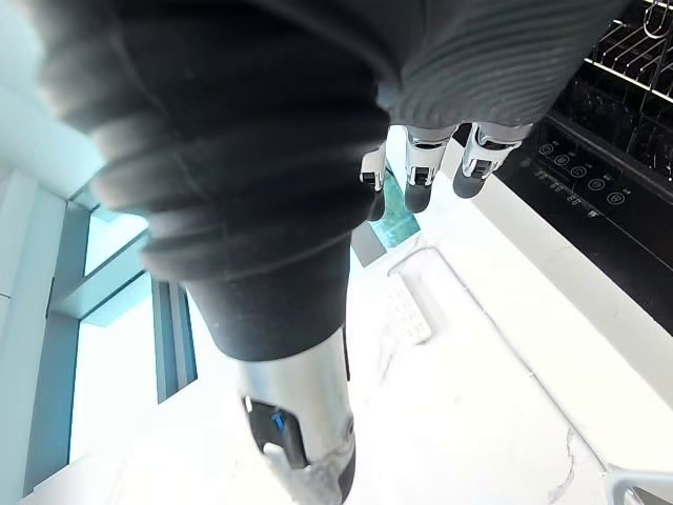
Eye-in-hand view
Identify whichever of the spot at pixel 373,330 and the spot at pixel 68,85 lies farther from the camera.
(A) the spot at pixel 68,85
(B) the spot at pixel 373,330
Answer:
(B) the spot at pixel 373,330
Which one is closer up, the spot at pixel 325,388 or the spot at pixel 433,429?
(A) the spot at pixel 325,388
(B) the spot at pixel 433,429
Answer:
(A) the spot at pixel 325,388
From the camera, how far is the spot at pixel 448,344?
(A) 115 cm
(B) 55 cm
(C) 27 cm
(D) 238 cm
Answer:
(B) 55 cm
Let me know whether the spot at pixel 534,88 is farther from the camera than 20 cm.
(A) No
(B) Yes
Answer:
(A) No
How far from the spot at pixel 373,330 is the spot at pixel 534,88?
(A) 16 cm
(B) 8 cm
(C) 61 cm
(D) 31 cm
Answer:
(C) 61 cm
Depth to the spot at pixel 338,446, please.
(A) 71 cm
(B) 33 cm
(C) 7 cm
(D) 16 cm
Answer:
(C) 7 cm
